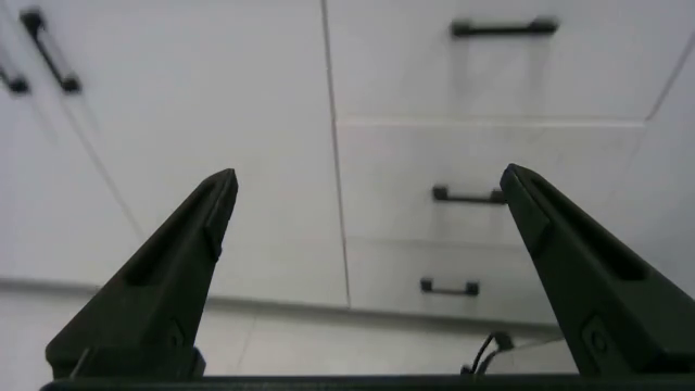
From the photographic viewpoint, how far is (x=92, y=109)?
1.588 ft

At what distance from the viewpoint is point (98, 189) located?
57.6 cm

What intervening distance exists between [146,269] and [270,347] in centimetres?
73.4

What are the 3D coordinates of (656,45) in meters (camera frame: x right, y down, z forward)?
(0.319, -0.159, 0.366)

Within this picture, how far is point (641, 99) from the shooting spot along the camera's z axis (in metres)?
0.40

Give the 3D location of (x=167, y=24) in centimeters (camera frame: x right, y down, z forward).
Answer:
(-20.5, -20.0, 40.4)

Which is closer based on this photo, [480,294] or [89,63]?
[89,63]

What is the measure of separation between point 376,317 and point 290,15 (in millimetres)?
616

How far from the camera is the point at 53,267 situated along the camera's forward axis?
2.369 ft

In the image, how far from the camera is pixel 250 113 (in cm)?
46.1

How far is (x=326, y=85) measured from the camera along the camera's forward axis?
0.43 metres

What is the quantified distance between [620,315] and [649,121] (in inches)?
18.31

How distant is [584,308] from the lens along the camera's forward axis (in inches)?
3.44

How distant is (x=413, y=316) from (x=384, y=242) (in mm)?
278

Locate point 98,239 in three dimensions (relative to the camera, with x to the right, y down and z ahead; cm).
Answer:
(-45.7, 7.3, 65.0)

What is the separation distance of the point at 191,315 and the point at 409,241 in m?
0.50

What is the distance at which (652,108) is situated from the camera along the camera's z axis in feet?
1.33

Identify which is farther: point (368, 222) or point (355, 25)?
point (368, 222)

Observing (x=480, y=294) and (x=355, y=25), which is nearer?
(x=355, y=25)

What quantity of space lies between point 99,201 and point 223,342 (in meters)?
0.38

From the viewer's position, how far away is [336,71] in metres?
0.42
